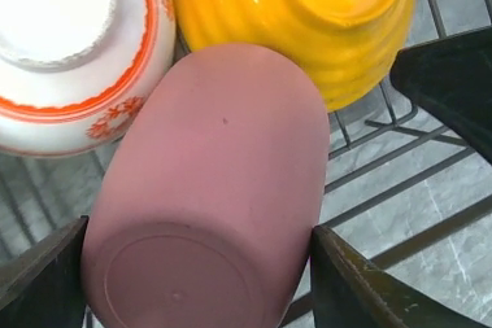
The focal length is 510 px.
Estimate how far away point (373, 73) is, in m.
0.241
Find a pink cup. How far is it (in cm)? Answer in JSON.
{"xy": [207, 209], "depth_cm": 11.9}
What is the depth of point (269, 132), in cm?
14.8
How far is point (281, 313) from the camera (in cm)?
12.9
